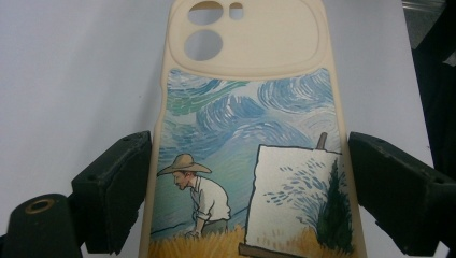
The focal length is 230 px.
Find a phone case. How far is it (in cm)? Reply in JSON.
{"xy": [251, 196], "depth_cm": 7.9}
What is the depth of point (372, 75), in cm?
23.5
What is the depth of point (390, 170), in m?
0.07
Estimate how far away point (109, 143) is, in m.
0.20
